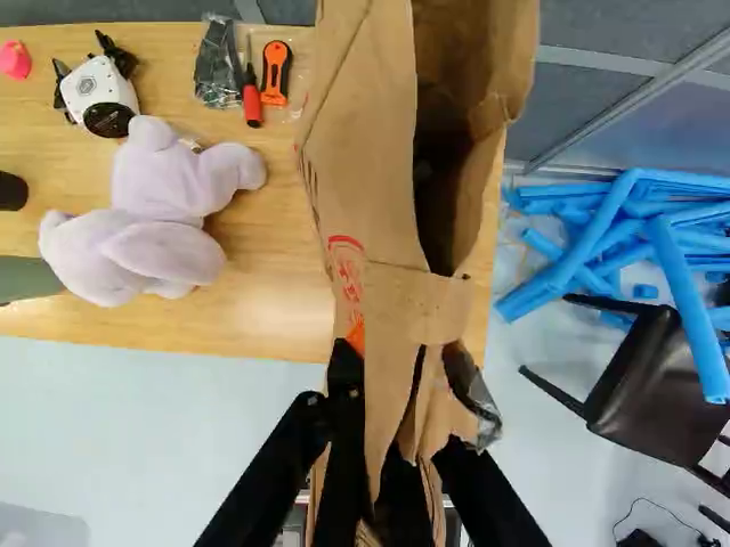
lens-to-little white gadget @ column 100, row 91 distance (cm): 41
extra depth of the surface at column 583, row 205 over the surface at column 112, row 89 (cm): 67
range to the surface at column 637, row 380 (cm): 80
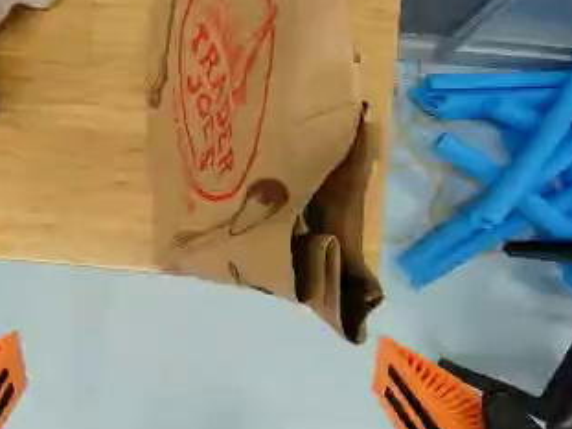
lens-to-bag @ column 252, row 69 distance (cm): 33
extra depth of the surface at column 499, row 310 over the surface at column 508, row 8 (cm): 23
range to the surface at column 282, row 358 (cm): 123
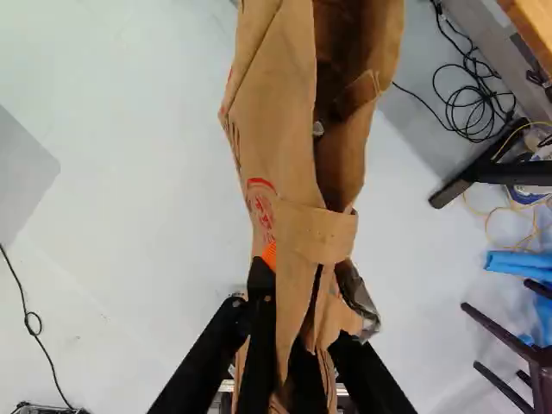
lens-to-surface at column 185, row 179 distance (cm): 102
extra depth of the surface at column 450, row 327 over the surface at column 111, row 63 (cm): 20
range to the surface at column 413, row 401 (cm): 122
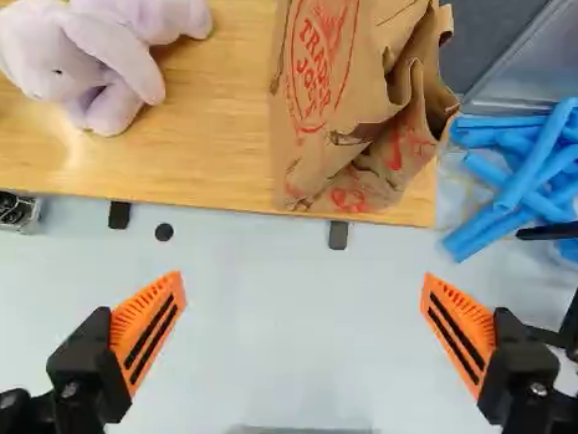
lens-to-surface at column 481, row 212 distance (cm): 112
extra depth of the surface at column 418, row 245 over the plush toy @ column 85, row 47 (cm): 79
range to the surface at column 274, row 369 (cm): 111
